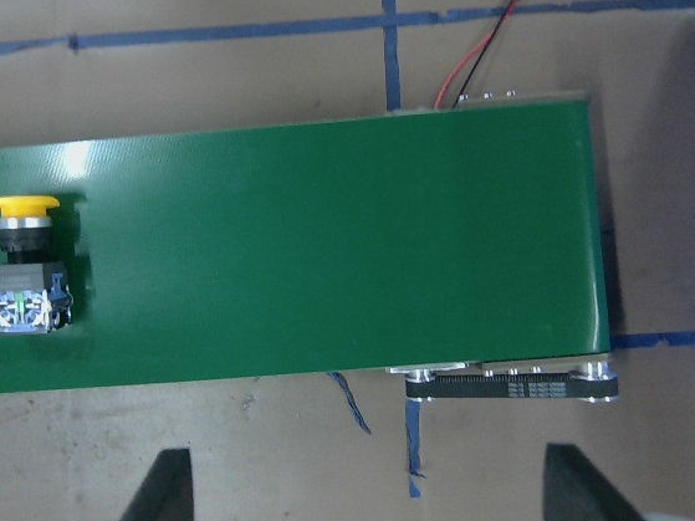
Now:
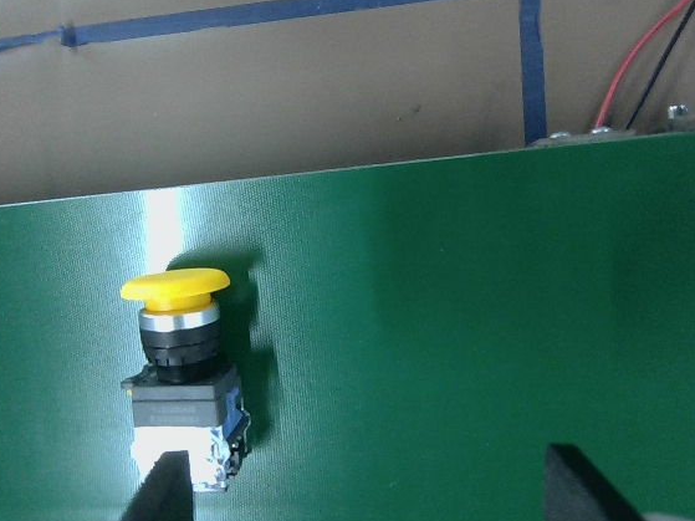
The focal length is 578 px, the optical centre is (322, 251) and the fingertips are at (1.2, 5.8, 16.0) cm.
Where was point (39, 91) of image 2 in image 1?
[46, 79]
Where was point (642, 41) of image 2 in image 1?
[459, 65]
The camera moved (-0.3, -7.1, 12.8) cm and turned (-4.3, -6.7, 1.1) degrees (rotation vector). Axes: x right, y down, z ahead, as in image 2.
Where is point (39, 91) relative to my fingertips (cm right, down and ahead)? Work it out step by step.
In image 1: (46, 79)
Lens distortion: small
Without the rotation = (46, 79) rotated by (4.3, 6.7, -1.1) degrees = (116, 45)
Shift in x = 116 − 39 = 77 px
Pixels from centre = 116 − 322 = -206 px
Depth = (focal length × move right − pixels from centre × move ahead) ÷ shift = (578 × (-0.3) − (-206) × 12.8) ÷ 77 = (-173.4 − (-2636.8)) ÷ 77 = 2463.4 ÷ 77 = 32.0 cm
Right of the camera = (x − centre x) × depth ÷ focal length = (39 − 322) × 32.0 ÷ 578 = -15.7 cm
Down from the camera = (y − centre y) × depth ÷ focal length = (91 − 251) × 32.0 ÷ 578 = -8.9 cm
Offset = (right, down, depth) − fingertips = (-15.7, -8.9, 32.0) − (1.2, 5.8, 16.0) = (-16.9, -14.7, 16.0) cm
If I closed now, would that point be between the fingertips? no
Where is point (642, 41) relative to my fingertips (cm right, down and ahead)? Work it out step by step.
In image 1: (459, 65)
Lens distortion: small
Without the rotation = (459, 65) rotated by (4.3, 6.7, -1.1) degrees = (534, 5)
Shift in x = 534 − 642 = -108 px
Pixels from centre = 534 − 322 = 212 px
Depth = (focal length × move right − pixels from centre × move ahead) ÷ shift = (578 × (-0.3) − 212 × 12.8) ÷ (-108) = (-173.4 − 2713.6) ÷ (-108) = -2887 ÷ (-108) = 26.7 cm
Right of the camera = (x − centre x) × depth ÷ focal length = (642 − 322) × 26.7 ÷ 578 = 14.8 cm
Down from the camera = (y − centre y) × depth ÷ focal length = (41 − 251) × 26.7 ÷ 578 = -9.7 cm
Offset = (right, down, depth) − fingertips = (14.8, -9.7, 26.7) − (1.2, 5.8, 16.0) = (13.6, -15.5, 10.7) cm
If I closed now, would that point be between the fingertips? no
